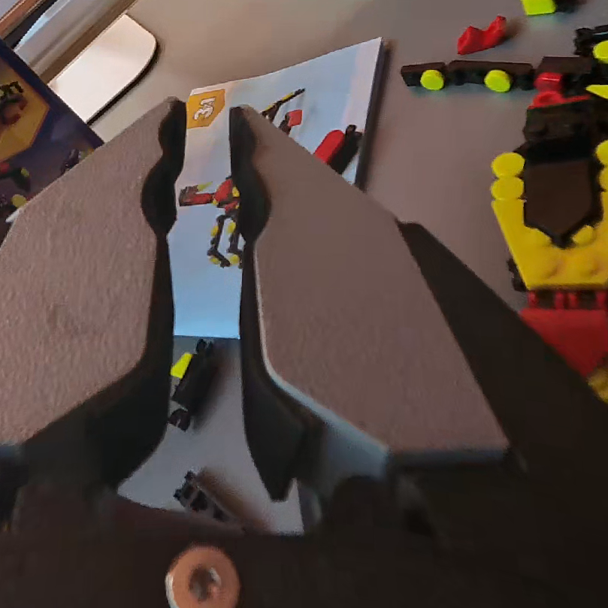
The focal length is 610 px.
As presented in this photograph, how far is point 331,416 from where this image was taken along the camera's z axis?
73mm

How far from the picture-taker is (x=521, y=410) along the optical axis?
0.253ft

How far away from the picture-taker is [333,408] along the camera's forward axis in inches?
2.90

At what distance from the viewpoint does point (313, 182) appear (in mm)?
103

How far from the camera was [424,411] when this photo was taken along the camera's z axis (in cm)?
7.5

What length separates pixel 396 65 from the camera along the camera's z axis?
0.775ft

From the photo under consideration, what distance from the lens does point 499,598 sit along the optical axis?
0.059 m

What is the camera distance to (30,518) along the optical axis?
6.0 centimetres
